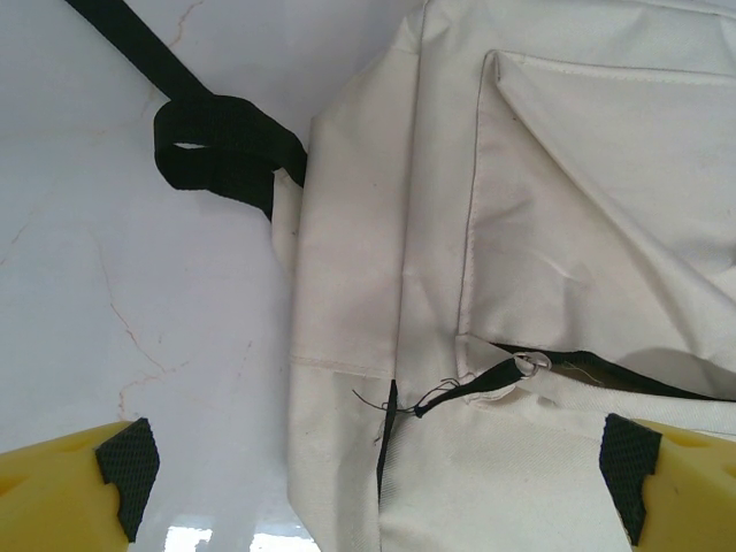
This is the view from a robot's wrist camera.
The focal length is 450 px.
Query: Is the black strap @ (213, 143) inside a full-height crop that spans from the image's right edge to the gripper?
Result: no
Query: In a left-to-right mirrored copy of this picture, which half holds the part of the bag @ (552, 230): right or left?
Result: left
